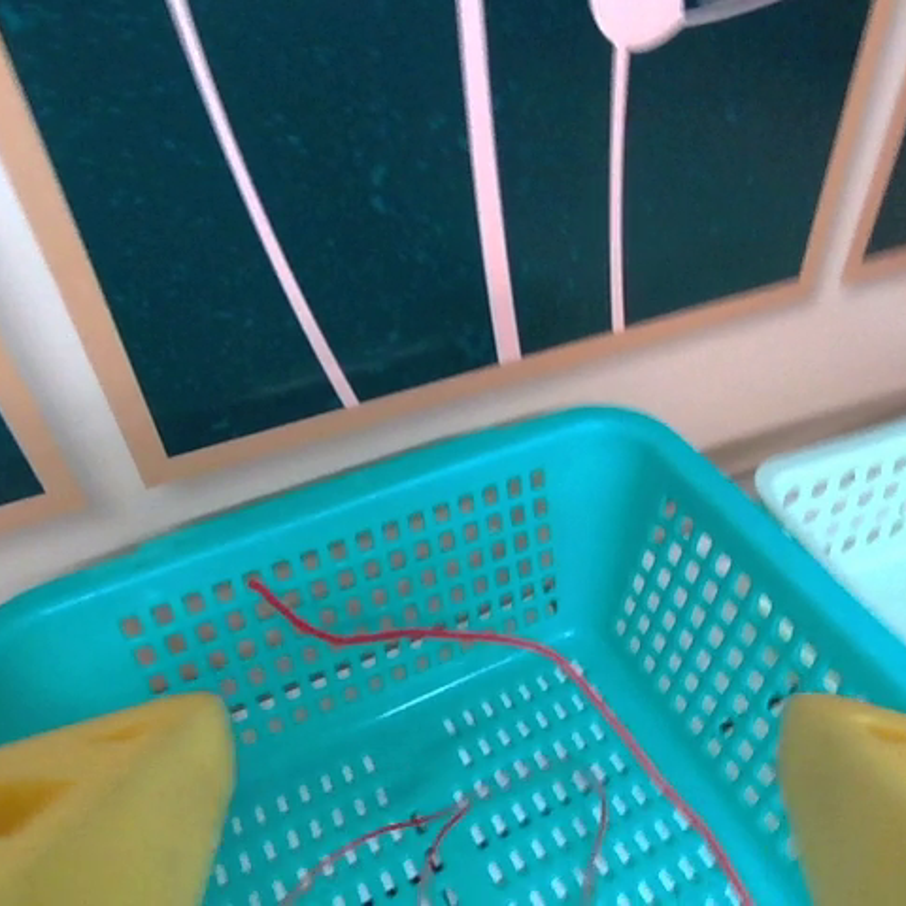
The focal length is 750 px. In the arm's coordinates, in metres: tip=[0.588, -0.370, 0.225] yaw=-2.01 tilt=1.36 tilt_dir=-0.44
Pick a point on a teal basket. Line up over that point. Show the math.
Teal basket: pixel (578, 529)
Going straight down, the gripper lands: below the picture
Error right in the picture ≈ 0.034 m
Error up in the picture ≈ 0.179 m
Picture right, in the arm's axes = (cos(yaw), sin(yaw)) = (cos(-2.01), sin(-2.01)) = (-0.425, -0.905)
Picture up, in the arm's axes = (-sin(yaw), cos(yaw)) = (0.905, -0.425)
Move = error right × picture right + error up × picture up = 0.034 × (-0.425, -0.905) + 0.179 × (0.905, -0.425) = (0.148, -0.107) m
New position = tip + move = (0.588, -0.370) + (0.148, -0.107) = (0.736, -0.477) m
Length of the move = √(0.148² + (-0.107)²) = 0.183 m
Already lined up (within 0.02 m)? 0.183 ≥ 0.02, so no
